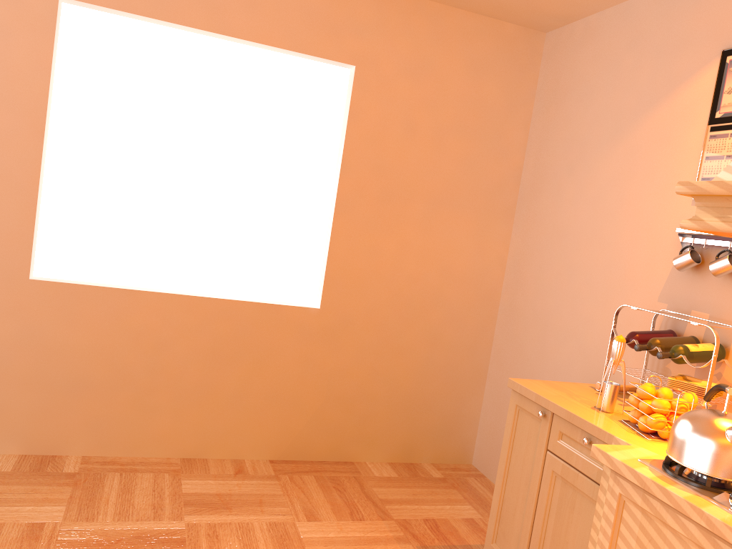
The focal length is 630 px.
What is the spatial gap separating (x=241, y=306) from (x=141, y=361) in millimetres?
586

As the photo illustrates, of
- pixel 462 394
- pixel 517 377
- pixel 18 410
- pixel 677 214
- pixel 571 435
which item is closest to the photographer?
pixel 571 435

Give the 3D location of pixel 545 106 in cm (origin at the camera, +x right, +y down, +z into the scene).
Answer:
(105, -99, 373)

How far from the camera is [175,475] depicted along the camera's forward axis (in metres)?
3.24

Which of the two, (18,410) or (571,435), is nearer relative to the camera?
(571,435)

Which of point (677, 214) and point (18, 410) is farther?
point (18, 410)

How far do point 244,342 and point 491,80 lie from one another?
6.84ft

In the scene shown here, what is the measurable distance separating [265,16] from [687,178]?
2188 mm

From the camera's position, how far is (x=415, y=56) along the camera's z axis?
141 inches

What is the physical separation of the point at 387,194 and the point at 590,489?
2.01 m

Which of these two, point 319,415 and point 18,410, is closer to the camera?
point 18,410

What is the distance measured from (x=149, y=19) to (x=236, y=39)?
436mm

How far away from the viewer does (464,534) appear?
10.1 feet

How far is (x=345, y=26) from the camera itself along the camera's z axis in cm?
343

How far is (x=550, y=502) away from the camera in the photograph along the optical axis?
2329 millimetres

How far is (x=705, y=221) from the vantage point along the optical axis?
5.61 feet

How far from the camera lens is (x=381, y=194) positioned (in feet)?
11.9

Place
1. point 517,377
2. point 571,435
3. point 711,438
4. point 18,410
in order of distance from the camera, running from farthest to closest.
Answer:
point 517,377 > point 18,410 > point 571,435 > point 711,438

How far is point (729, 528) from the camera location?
4.72 feet

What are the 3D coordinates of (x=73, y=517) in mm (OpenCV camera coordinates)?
(-1247, 1033, 2700)

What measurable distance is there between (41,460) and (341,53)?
2615mm

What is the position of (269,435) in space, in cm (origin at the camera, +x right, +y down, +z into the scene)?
(-55, 92, 360)

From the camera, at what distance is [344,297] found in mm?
3633
